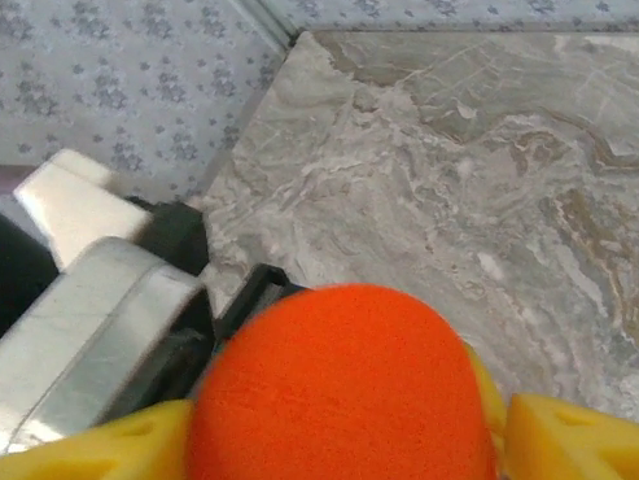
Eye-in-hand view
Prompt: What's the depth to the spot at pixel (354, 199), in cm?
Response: Maybe 56.4 cm.

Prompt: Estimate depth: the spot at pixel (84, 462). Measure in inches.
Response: Its depth is about 2.9 in.

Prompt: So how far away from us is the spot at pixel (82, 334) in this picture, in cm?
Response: Roughly 8.6 cm from the viewpoint.

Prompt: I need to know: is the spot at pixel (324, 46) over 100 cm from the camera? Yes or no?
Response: No.

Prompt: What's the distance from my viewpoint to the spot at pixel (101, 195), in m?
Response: About 0.112 m from the camera.

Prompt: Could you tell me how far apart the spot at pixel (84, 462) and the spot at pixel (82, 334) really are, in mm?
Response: It comes to 21 mm.

